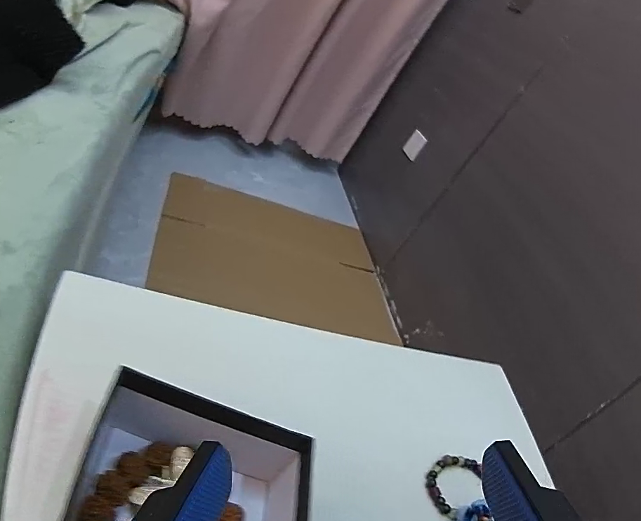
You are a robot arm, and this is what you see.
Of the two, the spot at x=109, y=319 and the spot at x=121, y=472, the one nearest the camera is the spot at x=121, y=472.
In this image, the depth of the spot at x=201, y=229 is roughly 1121 millimetres.
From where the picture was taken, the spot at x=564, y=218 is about 788 millimetres away.
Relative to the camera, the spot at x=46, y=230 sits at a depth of 303 millimetres.
